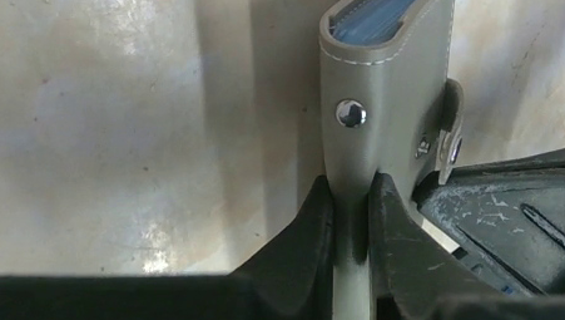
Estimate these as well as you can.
Q: Which is at a greater distance from the camera, point (279, 181) or point (401, 21)?
A: Point (279, 181)
Q: Which lies at the greater depth: point (29, 5) or point (507, 181)?
A: Point (507, 181)
Q: How far off is point (49, 160) from whoever took this picture?
A: About 11.7 cm
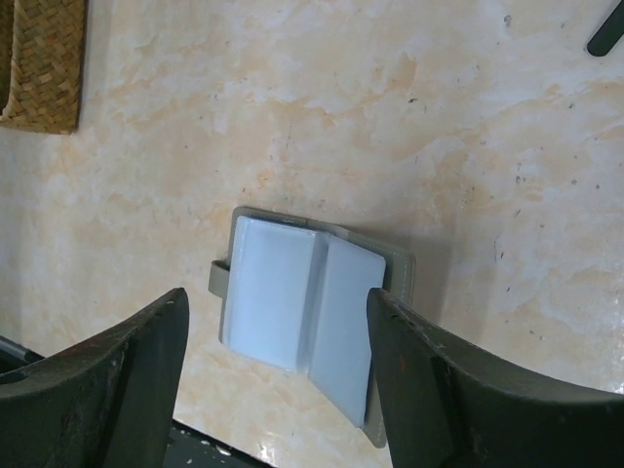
Q: Which is at a greater distance from the camera, point (434, 162) or point (429, 387)?
A: Point (434, 162)
Q: Which lies at the greater depth: point (84, 261) or point (565, 391)?
A: Point (84, 261)
Q: How far off is point (391, 53) from whoever took this picture?
A: About 25.3 cm
